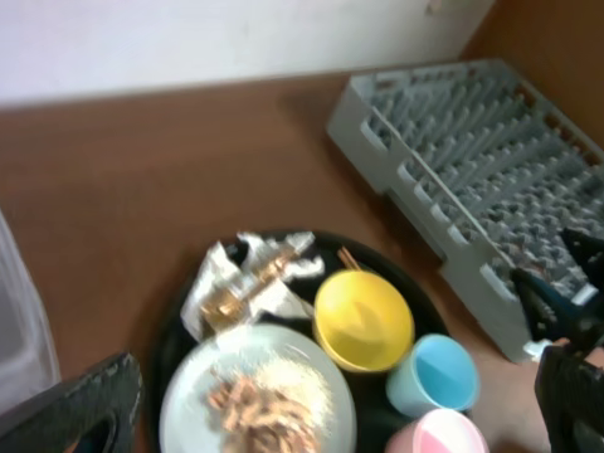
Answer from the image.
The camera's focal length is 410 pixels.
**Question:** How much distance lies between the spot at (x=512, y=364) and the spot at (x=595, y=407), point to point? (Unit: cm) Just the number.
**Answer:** 55.2

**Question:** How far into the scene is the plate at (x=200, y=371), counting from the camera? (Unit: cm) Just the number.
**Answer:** 41.0

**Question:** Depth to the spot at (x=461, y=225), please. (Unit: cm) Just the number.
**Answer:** 55.1

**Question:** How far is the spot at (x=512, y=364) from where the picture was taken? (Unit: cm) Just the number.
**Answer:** 54.0

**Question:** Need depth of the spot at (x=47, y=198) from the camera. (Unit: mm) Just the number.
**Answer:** 492

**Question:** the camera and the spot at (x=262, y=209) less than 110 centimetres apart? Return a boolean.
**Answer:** true

